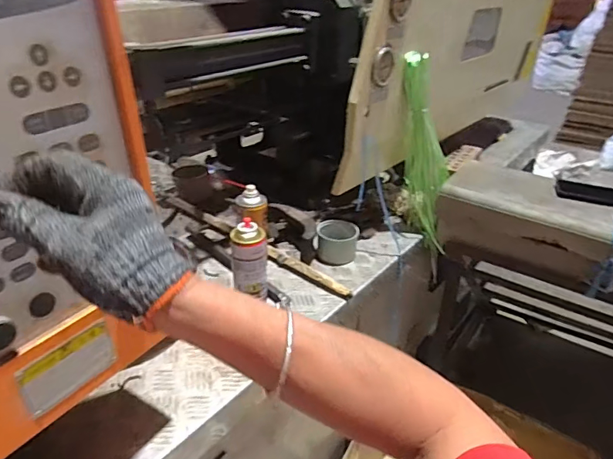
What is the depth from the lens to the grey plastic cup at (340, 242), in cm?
103.0
